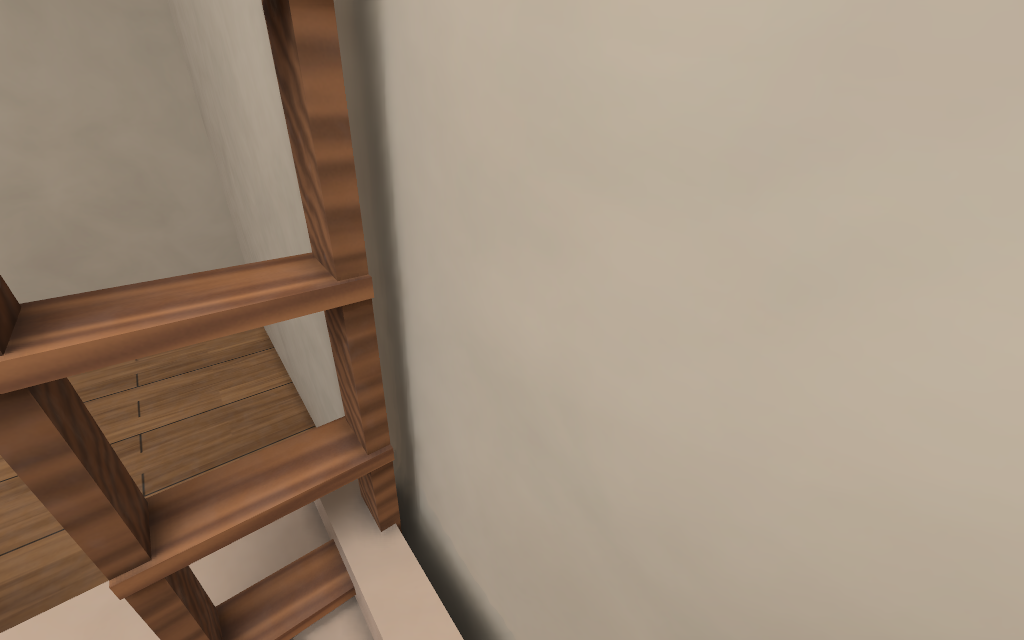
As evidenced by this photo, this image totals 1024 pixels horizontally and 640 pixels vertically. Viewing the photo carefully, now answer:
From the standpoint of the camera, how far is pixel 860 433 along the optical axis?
190mm

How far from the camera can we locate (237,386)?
2095mm

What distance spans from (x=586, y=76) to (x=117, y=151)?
3.078 meters

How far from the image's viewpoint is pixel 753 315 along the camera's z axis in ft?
0.696

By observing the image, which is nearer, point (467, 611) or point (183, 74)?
point (467, 611)

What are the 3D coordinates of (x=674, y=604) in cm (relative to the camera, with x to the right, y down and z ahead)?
(13.1, 23.0, 32.3)

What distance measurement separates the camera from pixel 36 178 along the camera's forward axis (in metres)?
2.077

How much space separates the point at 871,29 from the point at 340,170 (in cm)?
44.6

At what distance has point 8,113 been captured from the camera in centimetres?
193.3

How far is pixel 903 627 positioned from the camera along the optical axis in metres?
0.199

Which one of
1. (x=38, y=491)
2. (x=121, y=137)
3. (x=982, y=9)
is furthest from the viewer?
(x=121, y=137)

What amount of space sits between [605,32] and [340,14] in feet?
1.374

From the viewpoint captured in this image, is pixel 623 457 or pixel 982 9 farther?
pixel 623 457

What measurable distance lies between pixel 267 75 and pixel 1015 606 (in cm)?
114.2

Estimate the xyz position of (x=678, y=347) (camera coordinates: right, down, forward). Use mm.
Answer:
(105, 17, 253)

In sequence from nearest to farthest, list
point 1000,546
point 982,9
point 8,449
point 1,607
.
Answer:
1. point 982,9
2. point 1000,546
3. point 8,449
4. point 1,607

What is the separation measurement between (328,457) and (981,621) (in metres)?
0.706

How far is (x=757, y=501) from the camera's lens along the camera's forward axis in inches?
9.48

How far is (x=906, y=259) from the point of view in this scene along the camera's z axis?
0.161 metres

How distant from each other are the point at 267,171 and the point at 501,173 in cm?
103.8

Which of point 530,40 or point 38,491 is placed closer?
point 530,40

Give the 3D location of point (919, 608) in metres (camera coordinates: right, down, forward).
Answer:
(0.195, 0.138, 0.191)

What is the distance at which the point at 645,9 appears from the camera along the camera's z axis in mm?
211
